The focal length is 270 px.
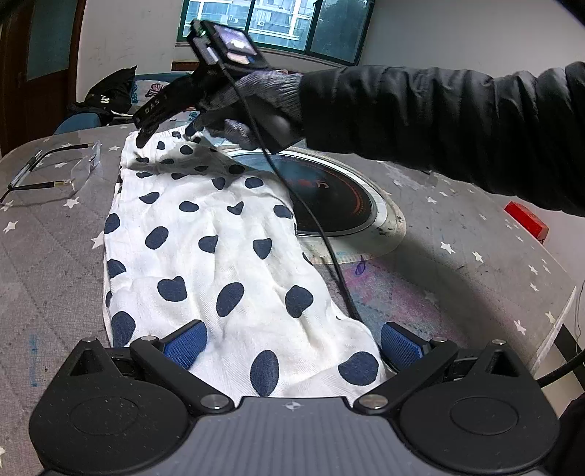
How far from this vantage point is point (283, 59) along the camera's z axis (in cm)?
227.1

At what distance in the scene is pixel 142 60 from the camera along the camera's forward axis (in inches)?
57.15

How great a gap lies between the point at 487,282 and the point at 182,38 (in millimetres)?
3021

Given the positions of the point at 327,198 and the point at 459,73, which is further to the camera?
the point at 327,198

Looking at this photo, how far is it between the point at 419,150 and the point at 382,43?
127.24 inches

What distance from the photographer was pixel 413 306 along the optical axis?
0.712 feet

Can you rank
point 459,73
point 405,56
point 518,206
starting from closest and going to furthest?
point 459,73
point 518,206
point 405,56

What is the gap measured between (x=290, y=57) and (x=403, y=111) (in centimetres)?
286.1

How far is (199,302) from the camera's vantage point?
0.553 feet

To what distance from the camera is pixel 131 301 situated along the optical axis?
15.0cm

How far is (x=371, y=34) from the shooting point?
7.778ft

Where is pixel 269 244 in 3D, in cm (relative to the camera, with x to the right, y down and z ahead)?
(-1.9, -0.9, 22.2)

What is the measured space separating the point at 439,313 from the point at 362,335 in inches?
4.06

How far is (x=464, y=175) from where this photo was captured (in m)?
0.209

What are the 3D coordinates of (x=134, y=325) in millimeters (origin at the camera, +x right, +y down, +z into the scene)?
(-95, 42, 140)

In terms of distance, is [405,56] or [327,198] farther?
[405,56]

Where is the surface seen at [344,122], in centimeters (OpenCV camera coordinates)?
(4.9, -12.7, 23.4)

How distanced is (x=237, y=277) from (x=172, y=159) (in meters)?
0.241

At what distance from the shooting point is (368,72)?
20.6 cm

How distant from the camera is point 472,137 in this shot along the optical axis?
0.568 feet

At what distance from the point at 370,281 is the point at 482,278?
0.174m

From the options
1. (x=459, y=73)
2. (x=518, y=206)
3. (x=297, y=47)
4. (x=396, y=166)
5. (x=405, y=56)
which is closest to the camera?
(x=459, y=73)

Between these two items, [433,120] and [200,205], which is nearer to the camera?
[433,120]
